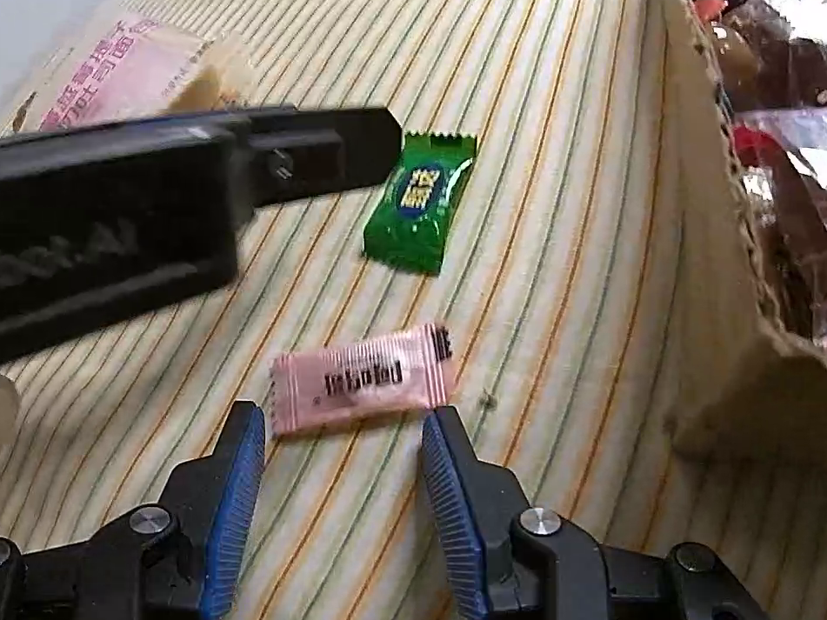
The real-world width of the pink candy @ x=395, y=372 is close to 1.9cm.
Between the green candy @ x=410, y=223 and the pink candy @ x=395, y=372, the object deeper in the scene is the green candy.
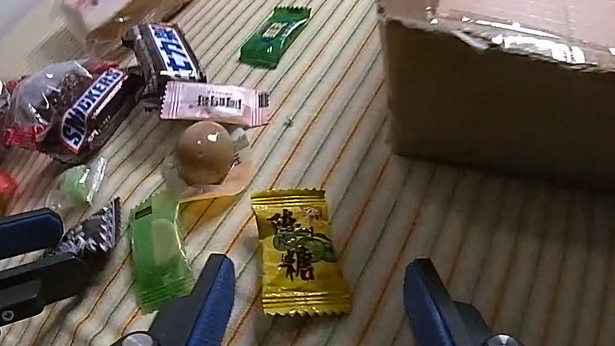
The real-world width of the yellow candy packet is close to 2.4cm.
